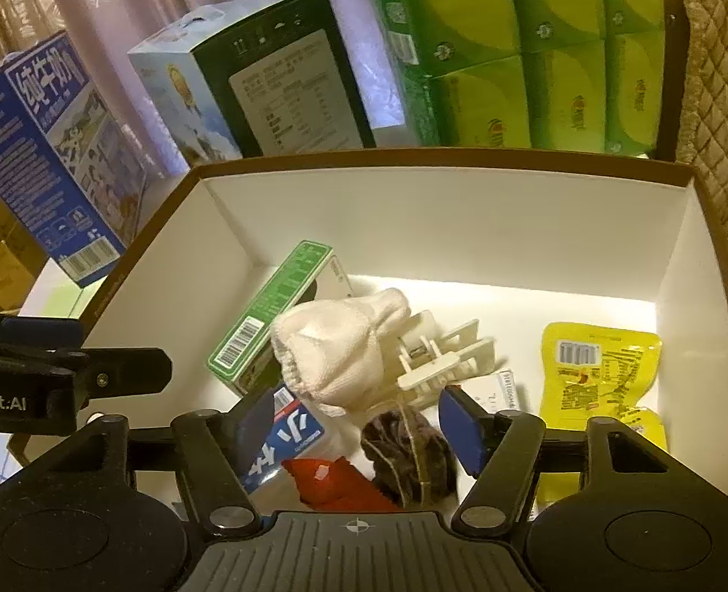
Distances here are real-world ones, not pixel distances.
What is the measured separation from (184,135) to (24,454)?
0.37m

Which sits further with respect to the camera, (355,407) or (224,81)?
(224,81)

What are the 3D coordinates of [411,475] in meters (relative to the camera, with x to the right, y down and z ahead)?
(0.023, 0.085, 0.191)

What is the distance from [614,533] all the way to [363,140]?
0.38 metres

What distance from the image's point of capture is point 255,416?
0.322ft

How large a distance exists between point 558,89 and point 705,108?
233mm

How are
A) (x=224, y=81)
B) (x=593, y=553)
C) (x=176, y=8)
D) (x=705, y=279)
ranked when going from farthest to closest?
1. (x=176, y=8)
2. (x=224, y=81)
3. (x=705, y=279)
4. (x=593, y=553)

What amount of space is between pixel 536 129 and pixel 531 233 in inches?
4.55

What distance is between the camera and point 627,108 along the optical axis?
1.004 ft

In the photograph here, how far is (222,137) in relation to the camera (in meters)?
0.32

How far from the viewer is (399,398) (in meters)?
0.23

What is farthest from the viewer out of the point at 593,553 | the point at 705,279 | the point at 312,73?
the point at 312,73

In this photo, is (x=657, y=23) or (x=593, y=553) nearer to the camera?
(x=593, y=553)

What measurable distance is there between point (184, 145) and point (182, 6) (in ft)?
2.98

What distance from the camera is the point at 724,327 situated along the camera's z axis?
0.13m

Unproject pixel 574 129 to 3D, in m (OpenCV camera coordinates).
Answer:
(0.177, -0.139, 0.311)

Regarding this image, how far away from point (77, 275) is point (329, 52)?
1.245 ft

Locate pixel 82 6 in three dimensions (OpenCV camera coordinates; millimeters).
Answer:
(-909, -937, 931)

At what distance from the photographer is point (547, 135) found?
31.0 centimetres

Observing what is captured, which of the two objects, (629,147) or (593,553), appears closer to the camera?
(593,553)

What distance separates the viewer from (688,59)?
0.954 ft

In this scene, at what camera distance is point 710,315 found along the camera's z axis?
15.2 centimetres

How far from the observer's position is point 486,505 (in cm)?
6.1
